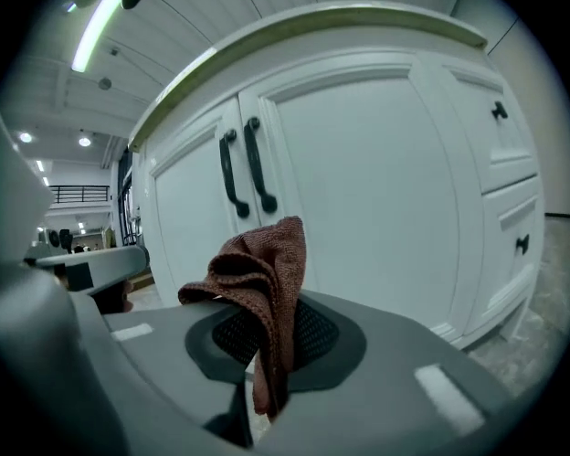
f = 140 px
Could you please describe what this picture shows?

A wide-angle wrist view shows a grey gripper holding a piece of fabric in front of white furniture, with a large, brightly lit indoor space behind.

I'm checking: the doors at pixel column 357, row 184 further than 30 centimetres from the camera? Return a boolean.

false

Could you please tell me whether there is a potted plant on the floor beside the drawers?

No, there isn't.

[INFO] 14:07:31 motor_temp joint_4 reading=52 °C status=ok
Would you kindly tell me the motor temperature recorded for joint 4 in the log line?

The recorded motor temperature for joint 4 is 52 °C.

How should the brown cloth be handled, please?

Keep a gentle but firm grip on its folds so it doesn't slip or snag.

